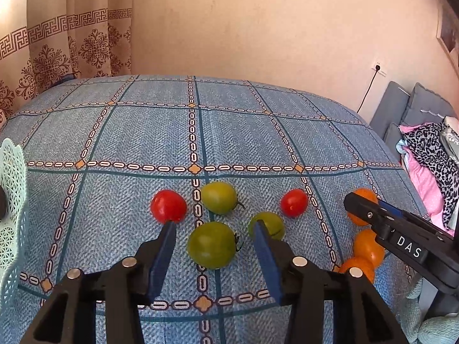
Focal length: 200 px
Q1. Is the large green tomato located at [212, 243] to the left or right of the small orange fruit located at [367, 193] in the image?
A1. Left.

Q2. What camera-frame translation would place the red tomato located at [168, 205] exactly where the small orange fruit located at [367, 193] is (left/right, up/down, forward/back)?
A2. 19.4 cm right; 0.5 cm up; 0.7 cm forward.

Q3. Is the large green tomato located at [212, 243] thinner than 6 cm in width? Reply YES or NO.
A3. YES.

